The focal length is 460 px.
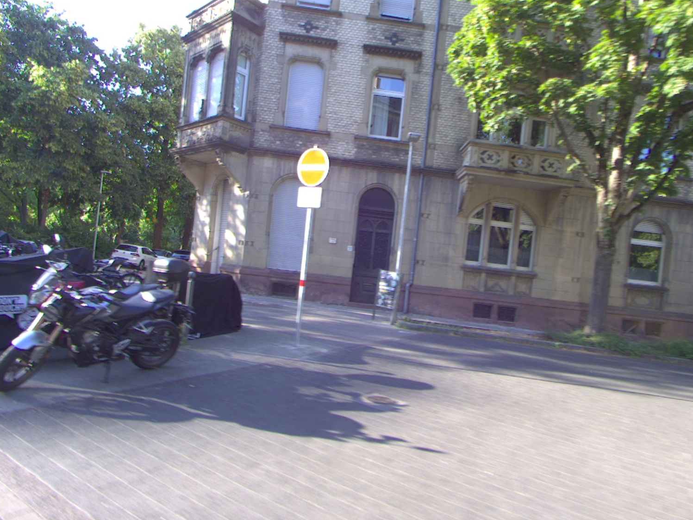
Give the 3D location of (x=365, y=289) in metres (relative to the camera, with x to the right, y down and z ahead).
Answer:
(0.64, 0.93, 15.00)

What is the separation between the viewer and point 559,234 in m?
14.7

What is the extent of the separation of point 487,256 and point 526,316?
2271mm

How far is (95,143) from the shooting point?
92.9 feet

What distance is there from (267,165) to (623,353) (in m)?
11.4

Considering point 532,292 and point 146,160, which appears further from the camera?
point 146,160

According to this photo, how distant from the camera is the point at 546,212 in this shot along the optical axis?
577 inches

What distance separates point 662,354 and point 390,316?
7.13 metres

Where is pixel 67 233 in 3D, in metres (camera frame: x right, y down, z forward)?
(-16.25, -1.46, 27.95)

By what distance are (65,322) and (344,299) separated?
10579 mm

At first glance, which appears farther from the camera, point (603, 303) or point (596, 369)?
point (603, 303)

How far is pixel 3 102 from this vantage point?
2923cm

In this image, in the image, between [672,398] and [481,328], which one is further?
[481,328]

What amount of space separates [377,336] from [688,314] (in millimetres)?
12195

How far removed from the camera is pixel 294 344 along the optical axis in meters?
7.82

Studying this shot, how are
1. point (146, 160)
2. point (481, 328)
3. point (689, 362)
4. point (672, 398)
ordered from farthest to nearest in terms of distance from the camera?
1. point (146, 160)
2. point (481, 328)
3. point (689, 362)
4. point (672, 398)

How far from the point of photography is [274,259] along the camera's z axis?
15.0m

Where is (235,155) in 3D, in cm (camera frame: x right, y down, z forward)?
(-346, -313, 1471)

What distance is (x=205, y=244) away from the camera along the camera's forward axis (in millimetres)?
16608

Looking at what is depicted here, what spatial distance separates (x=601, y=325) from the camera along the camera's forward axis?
1136cm

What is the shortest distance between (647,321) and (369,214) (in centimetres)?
995

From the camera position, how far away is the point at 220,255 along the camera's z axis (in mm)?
16594

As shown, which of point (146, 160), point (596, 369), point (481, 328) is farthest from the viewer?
point (146, 160)
